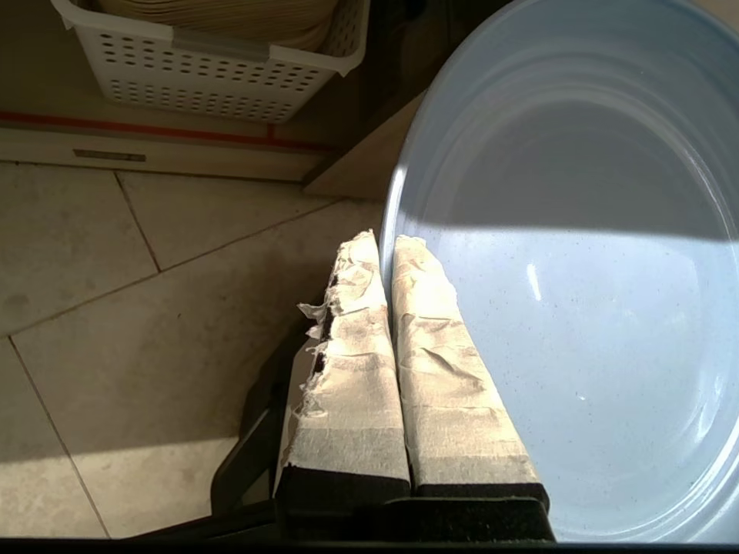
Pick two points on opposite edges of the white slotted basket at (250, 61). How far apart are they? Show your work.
Actual span ≈ 25.0 cm
Edges: (88, 61), (360, 61)
Apparent span = 360 − 88 = 272 px
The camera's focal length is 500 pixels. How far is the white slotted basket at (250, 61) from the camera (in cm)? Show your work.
Distance from the camera = focal length × actual span / apparent span = 500 × 25.0 / 272 = 46.0 cm
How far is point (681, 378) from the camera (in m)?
0.177
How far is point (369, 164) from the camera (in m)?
0.545
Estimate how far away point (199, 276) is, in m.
0.655
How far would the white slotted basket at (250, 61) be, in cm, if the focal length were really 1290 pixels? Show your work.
Distance from the camera = focal length × actual span / apparent span = 1290 × 25.0 / 272 = 118.6 cm
